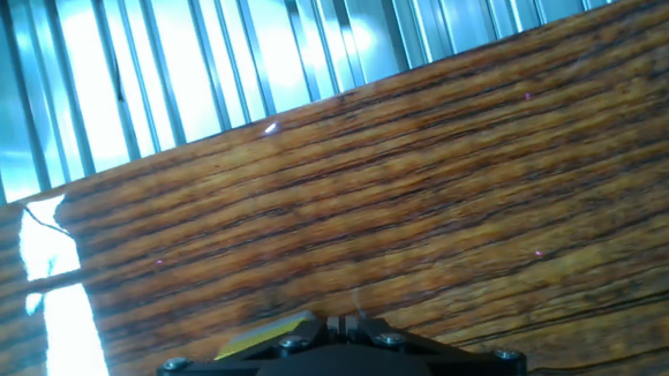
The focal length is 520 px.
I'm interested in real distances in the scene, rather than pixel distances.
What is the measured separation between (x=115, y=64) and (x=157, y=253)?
0.536ft

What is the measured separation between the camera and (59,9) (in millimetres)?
452

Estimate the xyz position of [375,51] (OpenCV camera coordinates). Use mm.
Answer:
(35, -115, 438)

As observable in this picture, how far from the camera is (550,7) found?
17.07 inches

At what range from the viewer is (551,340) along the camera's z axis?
16.59 inches

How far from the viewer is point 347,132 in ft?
1.43

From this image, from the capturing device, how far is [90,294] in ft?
1.44

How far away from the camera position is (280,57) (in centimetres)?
44.2

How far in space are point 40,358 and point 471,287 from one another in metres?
0.36

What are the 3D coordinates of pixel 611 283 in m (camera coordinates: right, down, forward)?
(0.226, 0.078, 0.421)

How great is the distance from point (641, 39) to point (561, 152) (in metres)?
0.12

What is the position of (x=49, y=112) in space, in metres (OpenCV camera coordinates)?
(-0.240, -0.064, 0.448)

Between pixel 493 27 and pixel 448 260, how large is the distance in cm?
19.9

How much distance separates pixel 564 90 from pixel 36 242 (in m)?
0.46

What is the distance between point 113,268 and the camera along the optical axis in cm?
43.8

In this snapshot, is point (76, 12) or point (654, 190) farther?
point (76, 12)

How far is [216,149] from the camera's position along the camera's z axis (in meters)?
0.44

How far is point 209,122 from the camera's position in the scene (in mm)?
441

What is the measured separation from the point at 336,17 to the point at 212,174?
0.17 metres

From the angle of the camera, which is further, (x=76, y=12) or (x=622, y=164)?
(x=76, y=12)
